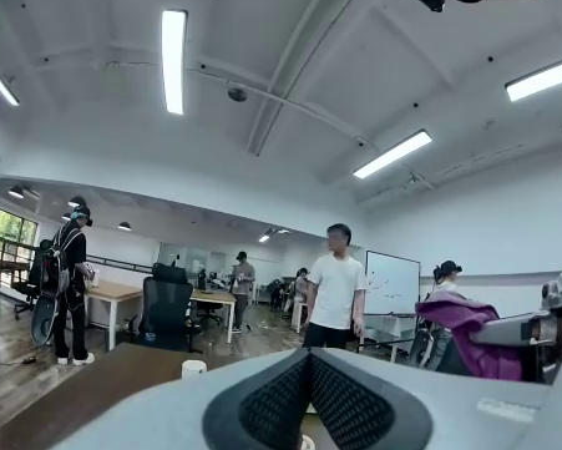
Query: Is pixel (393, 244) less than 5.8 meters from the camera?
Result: yes
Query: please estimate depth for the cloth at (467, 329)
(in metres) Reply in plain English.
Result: Approximately 0.13 meters.
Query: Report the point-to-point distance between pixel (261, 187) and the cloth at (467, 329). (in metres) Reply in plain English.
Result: ~3.59 meters
